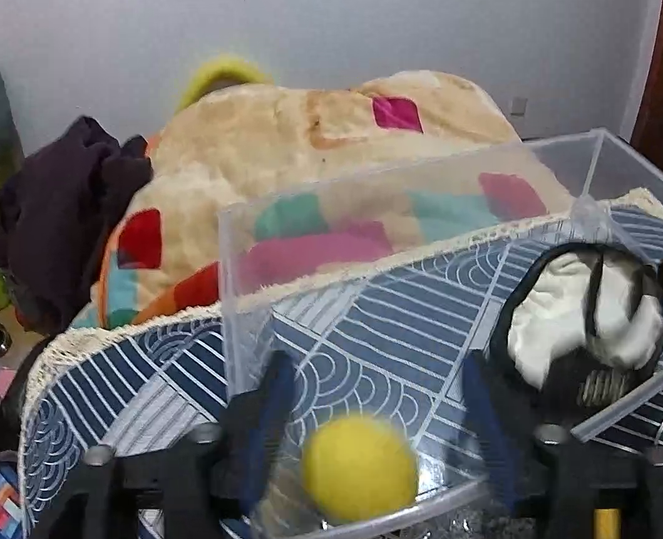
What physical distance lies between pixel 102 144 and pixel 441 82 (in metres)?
0.642

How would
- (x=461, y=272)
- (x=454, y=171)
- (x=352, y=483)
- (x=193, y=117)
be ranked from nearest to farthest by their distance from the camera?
(x=352, y=483) → (x=454, y=171) → (x=461, y=272) → (x=193, y=117)

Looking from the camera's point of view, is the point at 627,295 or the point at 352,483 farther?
the point at 627,295

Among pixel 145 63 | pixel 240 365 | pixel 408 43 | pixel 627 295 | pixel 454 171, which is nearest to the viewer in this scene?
pixel 240 365

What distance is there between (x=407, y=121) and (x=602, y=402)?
58.0 centimetres

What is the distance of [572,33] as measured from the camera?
1.295 metres

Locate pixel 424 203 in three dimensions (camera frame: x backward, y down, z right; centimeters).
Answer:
(-22.3, -3.9, 5.5)

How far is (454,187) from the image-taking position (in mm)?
220

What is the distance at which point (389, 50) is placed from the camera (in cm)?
128.9

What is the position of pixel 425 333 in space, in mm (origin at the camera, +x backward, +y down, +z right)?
(-209, 36, 52)

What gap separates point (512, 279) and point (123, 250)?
1.625ft

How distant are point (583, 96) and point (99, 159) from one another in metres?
2.089

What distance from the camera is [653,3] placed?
1116mm

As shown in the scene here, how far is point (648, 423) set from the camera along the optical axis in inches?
5.57

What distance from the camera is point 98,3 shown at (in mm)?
915

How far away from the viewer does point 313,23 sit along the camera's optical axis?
1.173 metres

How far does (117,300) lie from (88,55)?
1.169 m

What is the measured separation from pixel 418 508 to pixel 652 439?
0.151 meters

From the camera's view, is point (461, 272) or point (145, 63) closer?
point (461, 272)

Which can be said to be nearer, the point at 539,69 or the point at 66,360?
the point at 66,360

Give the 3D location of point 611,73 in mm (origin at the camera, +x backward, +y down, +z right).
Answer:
(-1456, -1065, 1464)

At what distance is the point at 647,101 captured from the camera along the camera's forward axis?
57.45 inches

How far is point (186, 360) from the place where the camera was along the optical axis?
22.2 centimetres
